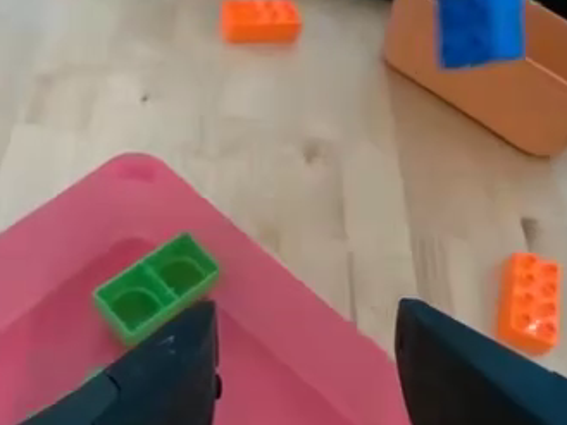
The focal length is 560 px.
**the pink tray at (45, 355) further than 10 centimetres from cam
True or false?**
True.

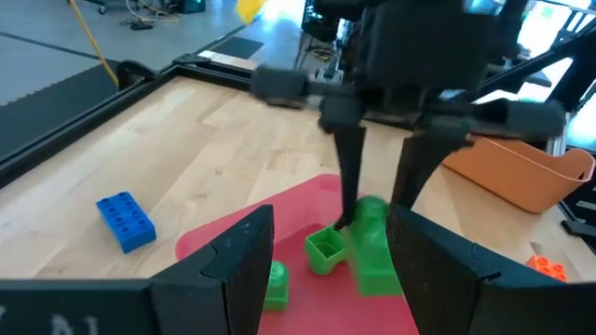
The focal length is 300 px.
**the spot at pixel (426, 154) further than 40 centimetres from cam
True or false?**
False.

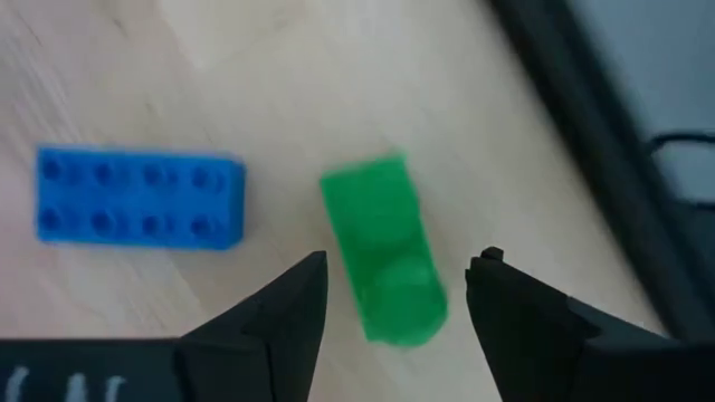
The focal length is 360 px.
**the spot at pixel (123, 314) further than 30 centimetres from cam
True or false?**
False.

